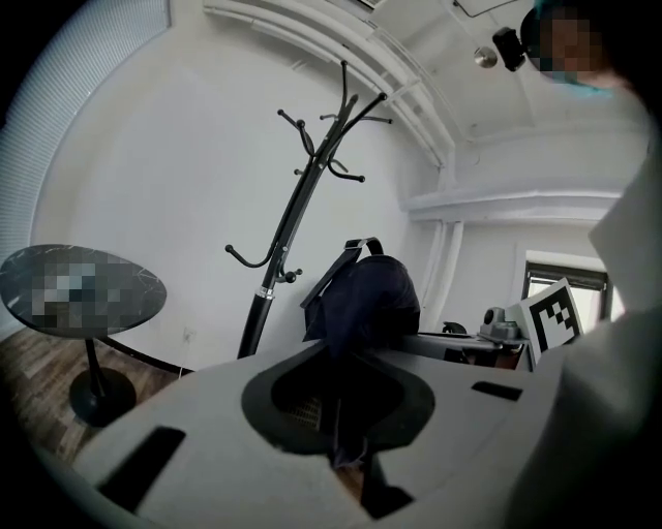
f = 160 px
Query: Say the depth of point [404, 259]. Measure in cm.
Result: About 162.0 centimetres.
Query: Work out how far the stand seen at [296, 212] is from the camera's viewpoint. Measure in cm.
Result: About 38.1 centimetres.
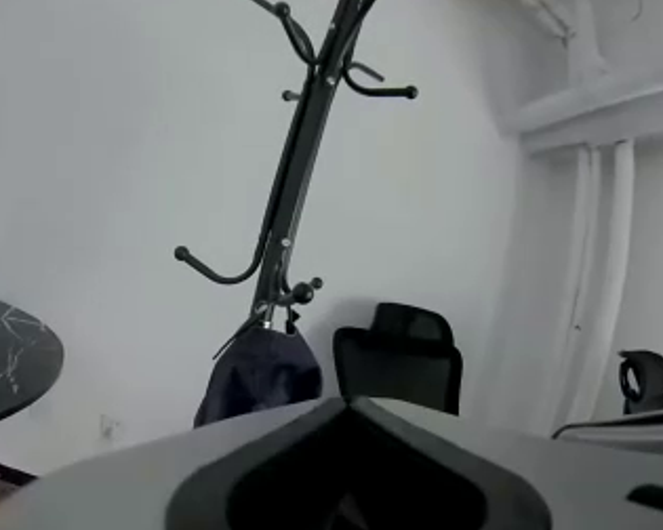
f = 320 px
Query: Say the depth of the stand seen at [314, 129]. Measure in cm.
Result: About 42.0 centimetres.
Query: Work out how far point [424, 62] is from the camera's viewpoint. Measure in cm.
Result: About 123.9 centimetres.
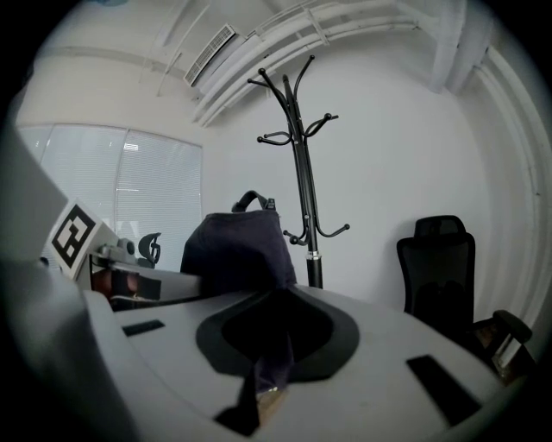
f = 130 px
Query: Say the depth of the stand seen at [301, 180]. Measure in cm.
Result: About 39.4 centimetres.
Query: Work out how far point [371, 198] is from the camera's viewpoint. Measure in cm.
Result: About 77.3 centimetres.
